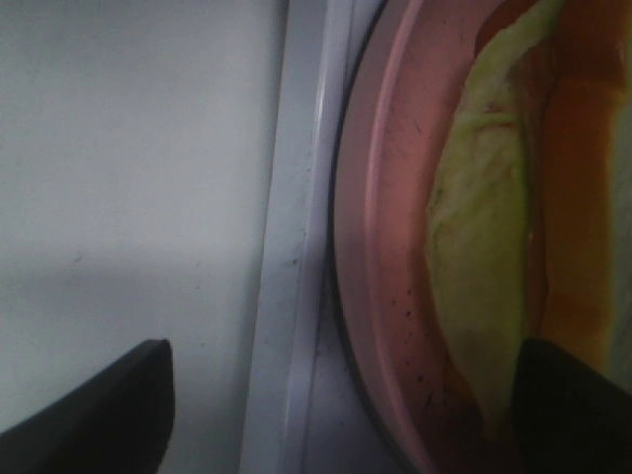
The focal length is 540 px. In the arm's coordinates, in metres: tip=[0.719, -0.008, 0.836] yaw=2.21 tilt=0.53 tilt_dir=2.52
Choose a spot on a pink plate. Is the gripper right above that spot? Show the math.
Pink plate: pixel (419, 53)
Spot straight below the gripper: (220, 278)
Gap right in the picture ≈ 0.047 m
Gap up in the picture ≈ 0.077 m
Picture right, in the arm's axes = (cos(yaw), sin(yaw)) = (cos(2.21), sin(2.21)) = (-0.597, 0.803)
Picture up, in the arm's axes = (-sin(yaw), cos(yaw)) = (-0.803, -0.597)
Move = gap right × picture right + gap up × picture up = 0.047 × (-0.597, 0.803) + 0.077 × (-0.803, -0.597) = (-0.090, -0.008) m
Goal = tip + move = (0.719, -0.008) + (-0.090, -0.008) = (0.629, -0.016) m
Distance to move = √((-0.090)² + (-0.008)²) = 0.090 m
Lined up (within 0.02 m)? 0.090 ≥ 0.02, so no
